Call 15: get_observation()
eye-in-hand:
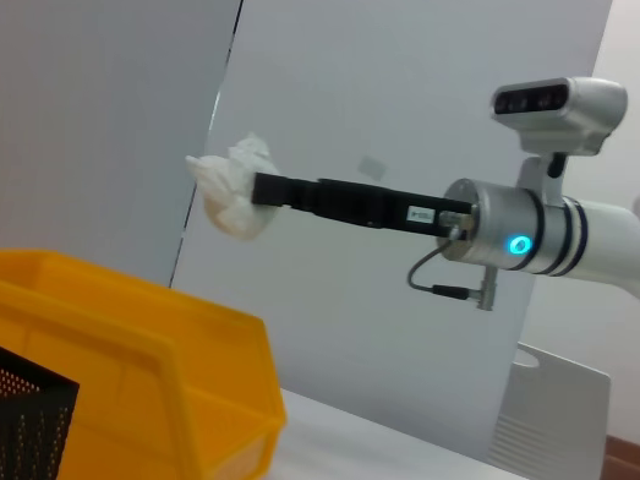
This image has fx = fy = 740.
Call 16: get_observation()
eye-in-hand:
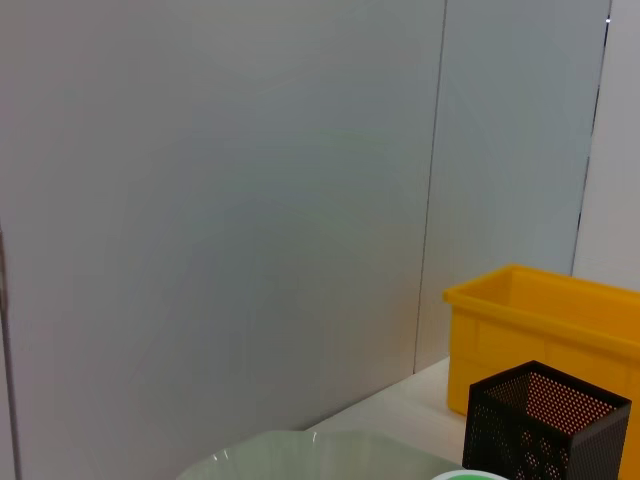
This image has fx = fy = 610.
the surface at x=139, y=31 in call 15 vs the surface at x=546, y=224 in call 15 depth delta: 0.17 m
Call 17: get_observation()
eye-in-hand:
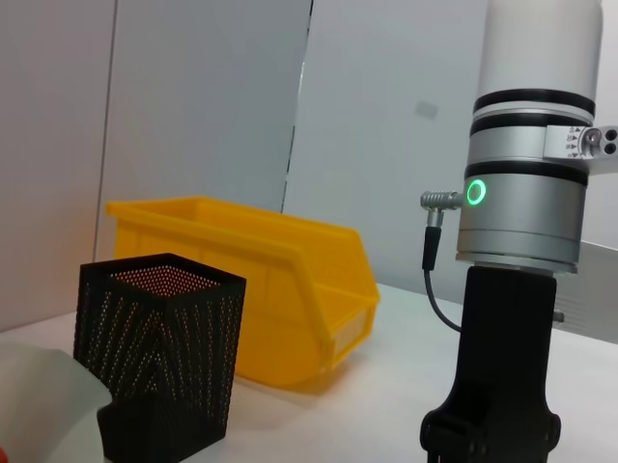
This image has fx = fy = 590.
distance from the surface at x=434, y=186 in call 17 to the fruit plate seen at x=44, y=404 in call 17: 0.68 m
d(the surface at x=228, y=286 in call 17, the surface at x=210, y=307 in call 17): 0.02 m
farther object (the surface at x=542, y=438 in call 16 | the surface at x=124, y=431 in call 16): the surface at x=124, y=431 in call 16
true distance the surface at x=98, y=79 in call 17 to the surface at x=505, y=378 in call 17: 0.45 m
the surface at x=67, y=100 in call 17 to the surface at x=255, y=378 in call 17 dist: 0.29 m
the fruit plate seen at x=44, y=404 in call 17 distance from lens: 0.33 m
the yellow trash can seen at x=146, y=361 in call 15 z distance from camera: 0.39 m
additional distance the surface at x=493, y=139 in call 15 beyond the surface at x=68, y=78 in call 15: 0.23 m
